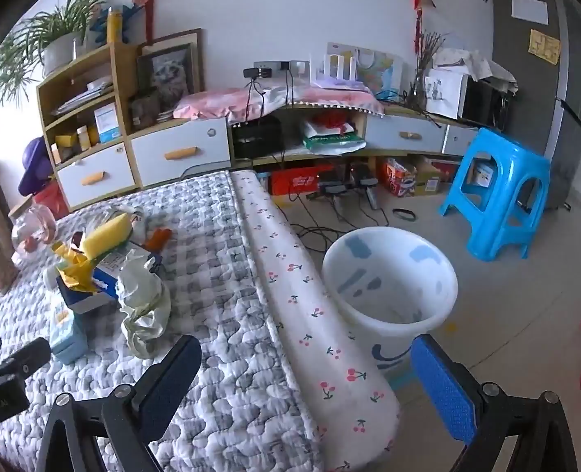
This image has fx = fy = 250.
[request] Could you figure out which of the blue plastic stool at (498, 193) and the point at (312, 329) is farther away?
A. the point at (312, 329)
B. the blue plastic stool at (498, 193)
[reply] B
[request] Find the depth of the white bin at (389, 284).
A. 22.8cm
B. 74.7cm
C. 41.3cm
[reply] C
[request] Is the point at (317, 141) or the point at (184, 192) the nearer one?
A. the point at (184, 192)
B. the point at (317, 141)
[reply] A
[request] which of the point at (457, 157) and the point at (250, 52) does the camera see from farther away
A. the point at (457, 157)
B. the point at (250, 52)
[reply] A
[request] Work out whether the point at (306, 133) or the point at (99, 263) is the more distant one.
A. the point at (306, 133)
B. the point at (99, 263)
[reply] A
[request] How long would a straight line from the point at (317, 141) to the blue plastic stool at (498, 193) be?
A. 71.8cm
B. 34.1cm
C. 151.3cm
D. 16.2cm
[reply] A
